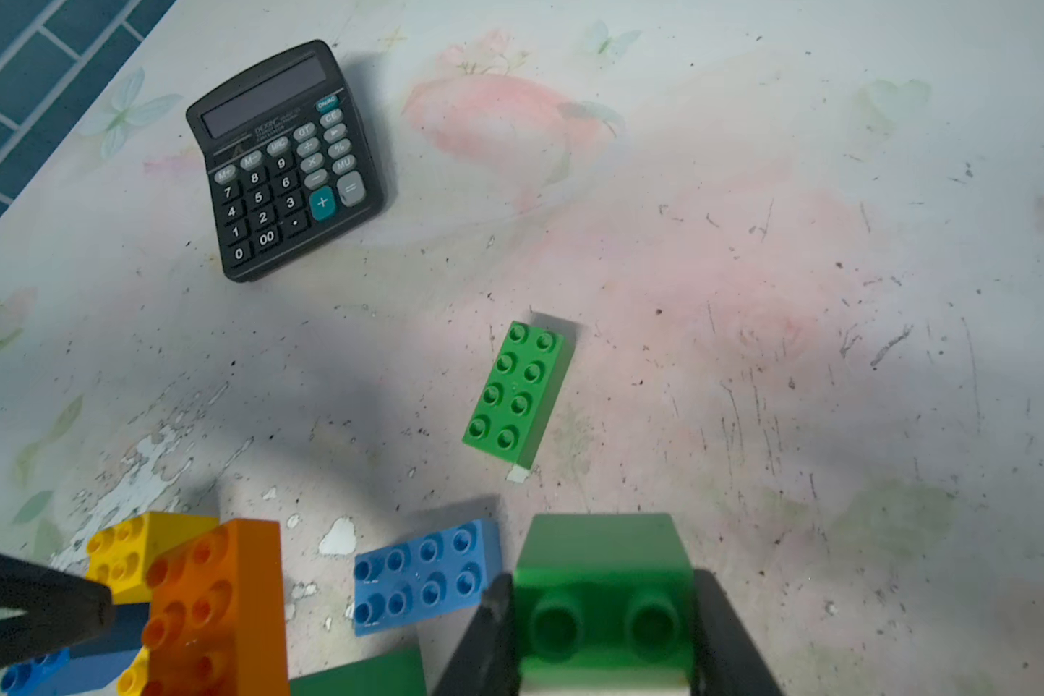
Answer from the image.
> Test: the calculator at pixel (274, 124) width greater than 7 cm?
yes
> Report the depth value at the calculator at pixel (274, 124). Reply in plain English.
37.5 cm, roughly.
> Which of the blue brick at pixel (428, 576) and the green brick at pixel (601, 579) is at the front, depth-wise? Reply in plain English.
That would be the green brick.
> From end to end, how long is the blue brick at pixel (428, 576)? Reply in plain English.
Somewhere around 6.7 cm.
